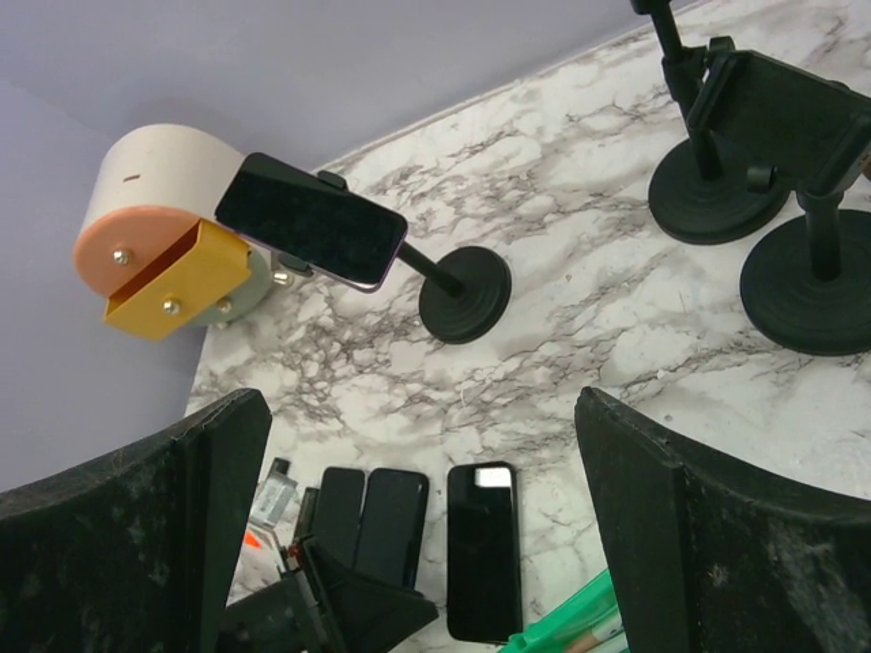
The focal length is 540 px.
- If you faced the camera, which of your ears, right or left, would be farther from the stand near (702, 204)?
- Right.
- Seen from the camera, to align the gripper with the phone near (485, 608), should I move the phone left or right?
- Left.
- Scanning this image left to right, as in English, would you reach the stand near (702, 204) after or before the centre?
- After.
